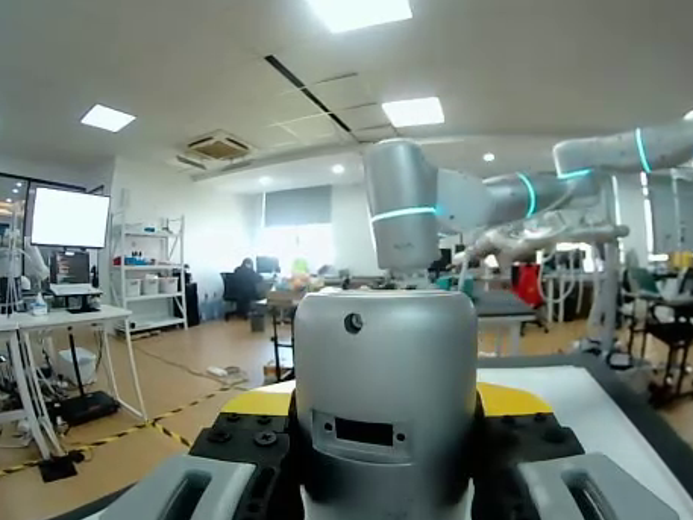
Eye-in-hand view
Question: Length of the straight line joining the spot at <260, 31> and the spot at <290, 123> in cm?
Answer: about 170 cm

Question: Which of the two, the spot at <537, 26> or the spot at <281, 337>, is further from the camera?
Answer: the spot at <281, 337>

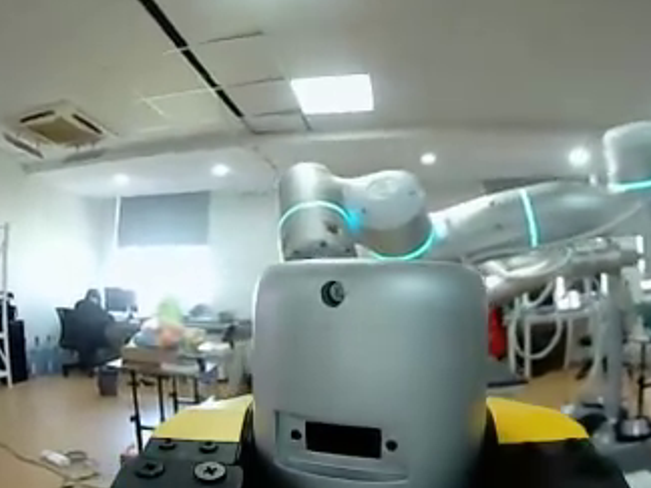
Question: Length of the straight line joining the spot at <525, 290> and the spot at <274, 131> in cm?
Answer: about 309 cm

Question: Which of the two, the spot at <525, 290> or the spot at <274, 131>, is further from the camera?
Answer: the spot at <274, 131>

